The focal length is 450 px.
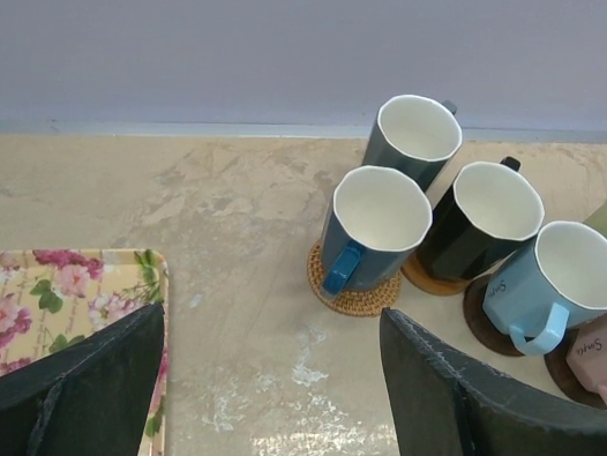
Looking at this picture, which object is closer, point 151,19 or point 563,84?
point 151,19

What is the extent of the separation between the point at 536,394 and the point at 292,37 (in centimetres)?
46.6

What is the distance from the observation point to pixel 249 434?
1.222 ft

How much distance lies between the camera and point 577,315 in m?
0.360

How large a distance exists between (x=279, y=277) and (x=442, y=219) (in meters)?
0.166

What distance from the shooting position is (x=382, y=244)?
1.151 feet

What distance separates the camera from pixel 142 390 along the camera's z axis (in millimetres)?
124

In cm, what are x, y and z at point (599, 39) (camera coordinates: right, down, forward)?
(34.6, -22.0, 53.4)

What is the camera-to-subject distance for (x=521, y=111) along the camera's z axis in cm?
62.1

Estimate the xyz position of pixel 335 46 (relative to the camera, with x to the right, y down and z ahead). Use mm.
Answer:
(35, -198, 498)

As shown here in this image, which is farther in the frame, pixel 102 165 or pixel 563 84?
pixel 563 84

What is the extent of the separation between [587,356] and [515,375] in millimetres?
67

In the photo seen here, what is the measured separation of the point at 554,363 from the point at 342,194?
0.282 meters

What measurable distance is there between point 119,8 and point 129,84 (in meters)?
0.091

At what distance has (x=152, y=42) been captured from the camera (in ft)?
1.526

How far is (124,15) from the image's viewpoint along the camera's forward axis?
43.7cm

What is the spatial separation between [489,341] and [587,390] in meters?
0.104

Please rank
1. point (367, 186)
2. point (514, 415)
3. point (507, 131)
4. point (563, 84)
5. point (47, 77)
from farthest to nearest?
point (507, 131) → point (563, 84) → point (47, 77) → point (367, 186) → point (514, 415)

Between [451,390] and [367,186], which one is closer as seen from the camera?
[451,390]

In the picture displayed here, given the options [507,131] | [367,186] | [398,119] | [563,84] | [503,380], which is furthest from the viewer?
[507,131]

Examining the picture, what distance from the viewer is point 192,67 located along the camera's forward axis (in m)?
0.497

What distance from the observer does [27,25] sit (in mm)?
434

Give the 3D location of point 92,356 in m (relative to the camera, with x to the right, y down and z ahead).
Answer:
(-0.046, 0.028, 0.096)
